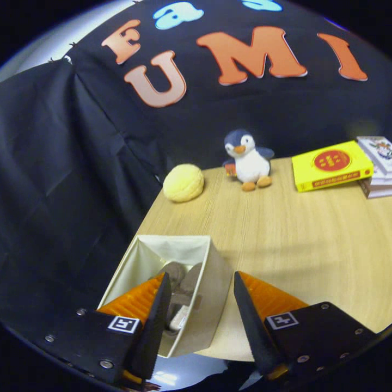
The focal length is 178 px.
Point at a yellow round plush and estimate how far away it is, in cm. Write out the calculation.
Position in the image: (183, 183)
Opposite edges: (163, 183), (204, 183)
Size in the image = 204 - 163 = 41 px
Real size ≈ 15.3 cm
Depth = focal length × real size / size in the image = 178 × 15.3 / 41 = 66.4 cm
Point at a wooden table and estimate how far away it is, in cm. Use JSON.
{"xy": [323, 239], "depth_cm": 35.7}
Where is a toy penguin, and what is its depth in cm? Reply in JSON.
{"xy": [248, 159], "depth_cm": 55.0}
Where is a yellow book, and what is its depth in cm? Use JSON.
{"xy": [331, 165], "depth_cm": 42.9}
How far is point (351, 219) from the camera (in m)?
0.348
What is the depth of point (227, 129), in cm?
72.6
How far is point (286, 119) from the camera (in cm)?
57.9
